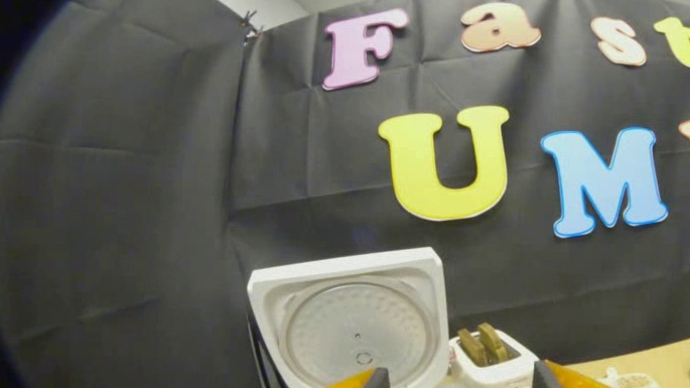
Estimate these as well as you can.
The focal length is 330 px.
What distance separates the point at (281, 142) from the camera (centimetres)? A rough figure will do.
about 103 cm

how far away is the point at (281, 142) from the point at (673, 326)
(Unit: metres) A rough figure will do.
about 1.41 m

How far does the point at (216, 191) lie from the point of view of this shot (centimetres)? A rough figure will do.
about 97 cm

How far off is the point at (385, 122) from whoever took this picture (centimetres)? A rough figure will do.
about 92 cm

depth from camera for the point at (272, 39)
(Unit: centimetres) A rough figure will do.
about 116 cm

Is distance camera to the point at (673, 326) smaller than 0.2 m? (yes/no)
no

